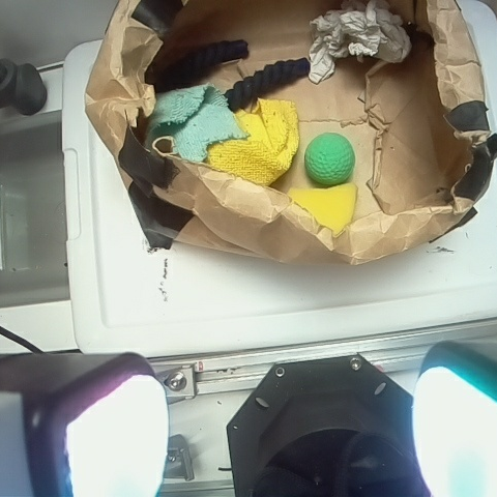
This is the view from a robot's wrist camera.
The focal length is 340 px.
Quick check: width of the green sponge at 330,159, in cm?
~3.9 centimetres
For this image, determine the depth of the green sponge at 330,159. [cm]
~26.0 centimetres
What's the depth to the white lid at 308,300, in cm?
~27.8 centimetres
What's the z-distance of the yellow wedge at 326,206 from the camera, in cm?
~26.0 centimetres
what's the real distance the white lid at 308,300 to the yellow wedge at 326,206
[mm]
~77 millimetres
